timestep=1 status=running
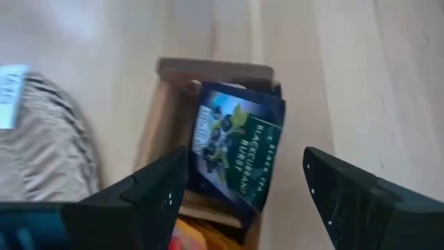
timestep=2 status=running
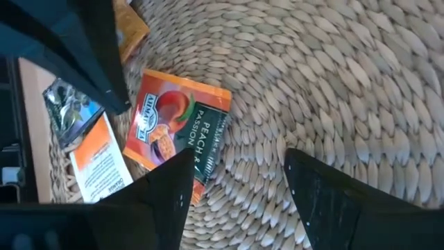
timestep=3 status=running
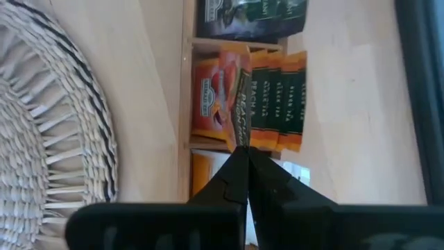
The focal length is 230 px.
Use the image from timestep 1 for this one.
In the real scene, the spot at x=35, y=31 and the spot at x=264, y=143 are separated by 11.8 inches, point to point.
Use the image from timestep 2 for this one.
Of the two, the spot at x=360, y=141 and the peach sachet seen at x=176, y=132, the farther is the peach sachet seen at x=176, y=132.
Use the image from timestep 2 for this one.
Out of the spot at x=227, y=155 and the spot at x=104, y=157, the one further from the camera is the spot at x=104, y=157.
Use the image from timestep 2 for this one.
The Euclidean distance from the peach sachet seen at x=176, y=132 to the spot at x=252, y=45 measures 2.6 inches.
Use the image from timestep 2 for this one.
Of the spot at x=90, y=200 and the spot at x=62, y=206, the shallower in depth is the spot at x=62, y=206.
